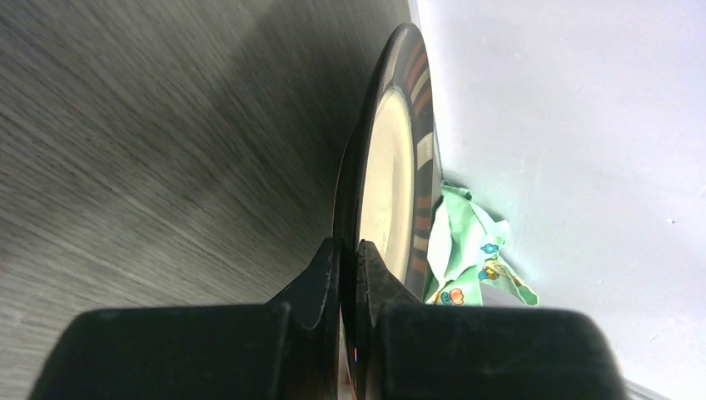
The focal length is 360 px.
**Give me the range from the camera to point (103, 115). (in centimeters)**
11.6

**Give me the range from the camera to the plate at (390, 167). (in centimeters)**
23.6

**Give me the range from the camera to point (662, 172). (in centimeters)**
31.2

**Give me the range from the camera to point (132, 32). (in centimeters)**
11.6

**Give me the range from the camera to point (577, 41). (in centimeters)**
25.4

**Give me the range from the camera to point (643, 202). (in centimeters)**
35.1

